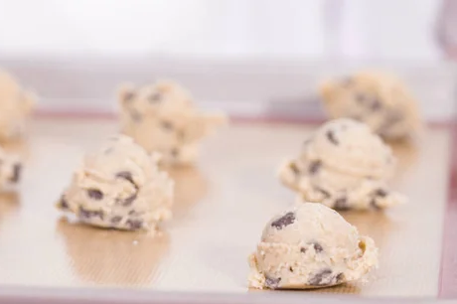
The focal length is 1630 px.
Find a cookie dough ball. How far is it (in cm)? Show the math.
Pixel: (310, 250)
Edges: (249, 256), (374, 244)
Apparent span = √((374 − 249)² + (256 − 244)²) = 126 px
Actual span ≈ 4.6 cm
Distance = focal length × actual span ÷ apparent span = 1630 × 4.6 ÷ 126 = 59.5 cm
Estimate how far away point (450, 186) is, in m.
0.737
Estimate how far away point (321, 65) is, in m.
0.894
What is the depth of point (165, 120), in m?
0.792
